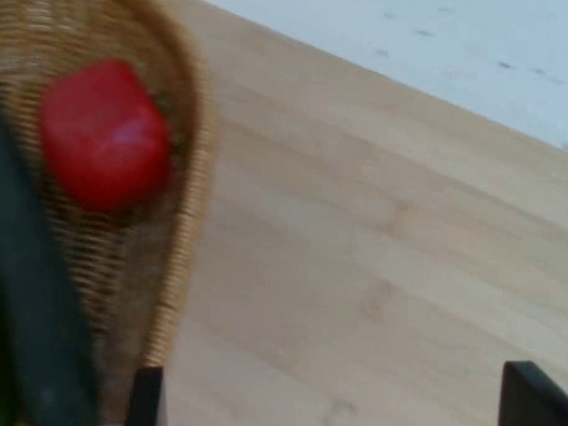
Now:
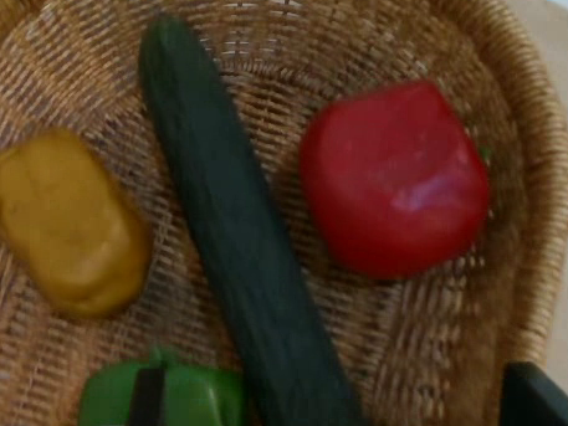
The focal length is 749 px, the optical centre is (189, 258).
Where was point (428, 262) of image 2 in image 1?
[128, 186]
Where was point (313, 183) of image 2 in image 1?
[41, 136]
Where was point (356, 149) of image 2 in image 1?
[67, 107]
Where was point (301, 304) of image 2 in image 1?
[34, 224]
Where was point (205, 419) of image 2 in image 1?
out of view
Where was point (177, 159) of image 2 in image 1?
out of view
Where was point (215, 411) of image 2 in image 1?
out of view
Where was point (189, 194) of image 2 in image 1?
out of view
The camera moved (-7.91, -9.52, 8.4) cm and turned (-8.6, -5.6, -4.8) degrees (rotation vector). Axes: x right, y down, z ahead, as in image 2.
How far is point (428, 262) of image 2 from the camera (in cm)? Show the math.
In image 1: (128, 186)
Lens distortion: small
Without the rotation = (128, 186) rotated by (8.6, 5.6, 4.8) degrees = (212, 68)
Disparity in x = 212 - 428 = -216 px
Pixels from centre = 212 - 189 = 23 px
Depth = (focal length * move right - pixels from centre * move ahead) / disparity = (749 * (-7.91) - 23 * 8.4) / (-216) = (-5924.59 - 193.2) / (-216) = -6117.79 / (-216) = 28.3 cm
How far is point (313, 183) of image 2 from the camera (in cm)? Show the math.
In image 1: (41, 136)
Lens distortion: small
Without the rotation = (41, 136) rotated by (8.6, 5.6, 4.8) degrees = (127, 10)
Disparity in x = 127 - 313 = -186 px
Pixels from centre = 127 - 189 = -62 px
Depth = (focal length * move right - pixels from centre * move ahead) / disparity = (749 * (-7.91) - (-62) * 8.4) / (-186) = (-5924.59 - (-520.8)) / (-186) = -5403.79 / (-186) = 29.1 cm
